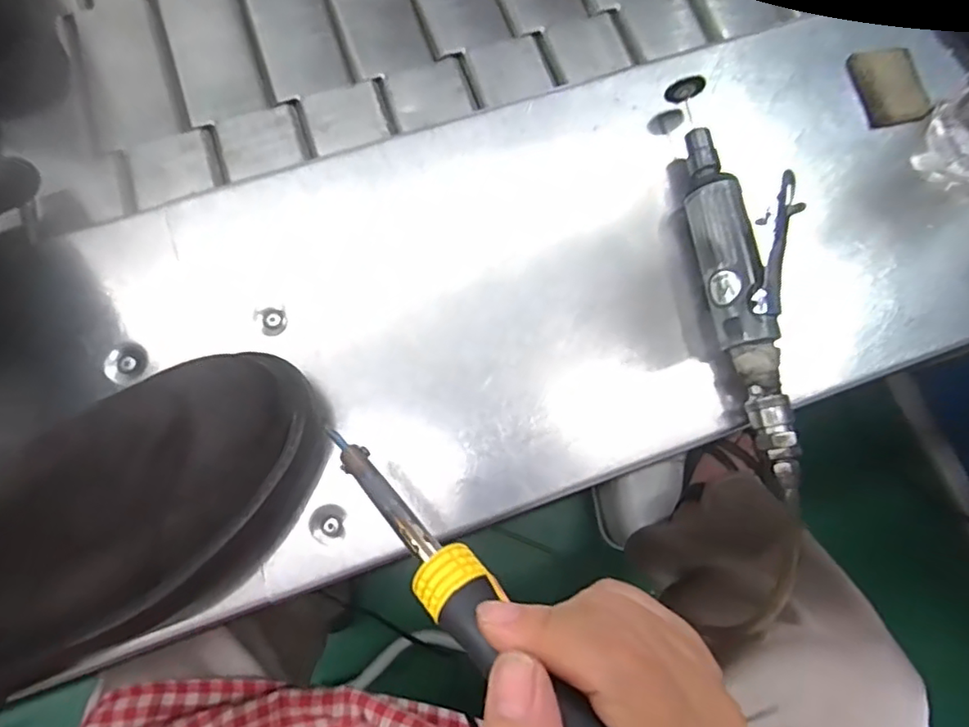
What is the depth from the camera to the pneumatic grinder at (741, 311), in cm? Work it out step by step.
Edges: (789, 169), (782, 493)
True size across the line of sight ≈ 18.8 cm
Apparent size = √((789 - 782)² + (493 - 169)²) = 324 px
Focal length ≈ 590 px
Distance from the camera = focal length × true size / apparent size = 590 × 18.8 / 324 = 34.2 cm
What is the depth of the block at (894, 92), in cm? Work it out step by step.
Edges: (873, 50), (903, 124)
True size across the line of sight ≈ 5.5 cm
Apparent size = √((903 - 873)² + (124 - 50)²) = 80 px
Distance from the camera = focal length × true size / apparent size = 590 × 5.5 / 80 = 40.6 cm
